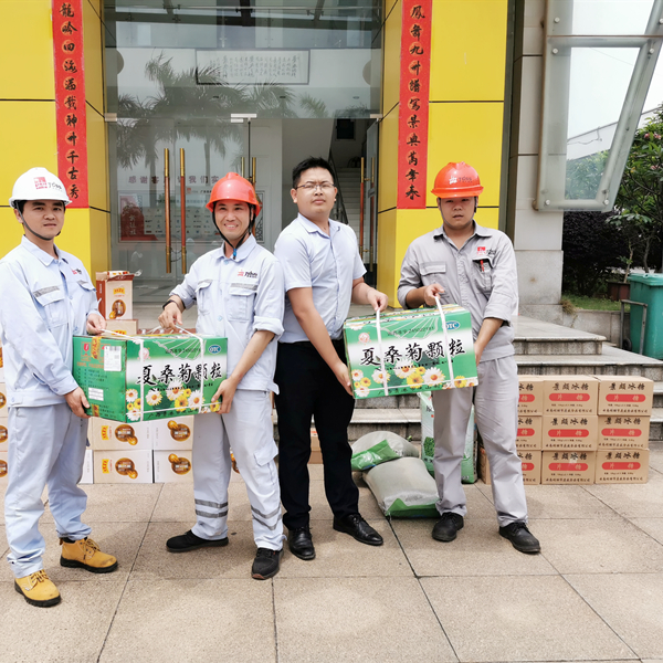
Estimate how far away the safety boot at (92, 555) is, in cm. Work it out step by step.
Edges: (61, 549), (117, 560)
Real span: about 24.3 cm
Span in the image = sqrt((117 - 61)^2 + (560 - 549)^2) = 57 px
Focal length: about 690 px
Depth = focal length * real span / span in the image = 690 * 24.3 / 57 = 294.2 cm
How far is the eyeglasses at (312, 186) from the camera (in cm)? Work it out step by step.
Edges: (295, 187), (334, 187)
Real span: about 16.7 cm
Span in the image = 334 - 295 = 39 px
Depth = focal length * real span / span in the image = 690 * 16.7 / 39 = 295.5 cm
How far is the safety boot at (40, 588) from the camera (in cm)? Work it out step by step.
Edges: (17, 591), (50, 580)
Real span: about 13.9 cm
Span in the image = sqrt((50 - 17)^2 + (591 - 580)^2) = 35 px
Depth = focal length * real span / span in the image = 690 * 13.9 / 35 = 274.0 cm
